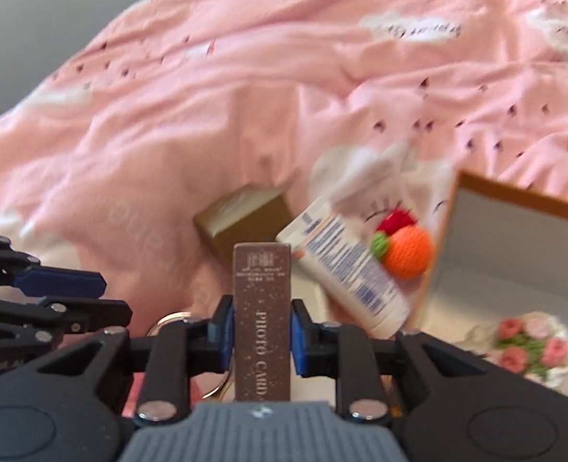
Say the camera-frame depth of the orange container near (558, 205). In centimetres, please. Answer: 16.6
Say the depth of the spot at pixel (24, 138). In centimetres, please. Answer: 28.1
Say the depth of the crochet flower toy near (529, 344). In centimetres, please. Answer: 16.9
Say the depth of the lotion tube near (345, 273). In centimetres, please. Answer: 26.0
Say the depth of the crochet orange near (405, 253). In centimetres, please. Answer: 26.5
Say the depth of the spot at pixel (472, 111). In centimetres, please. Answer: 36.6
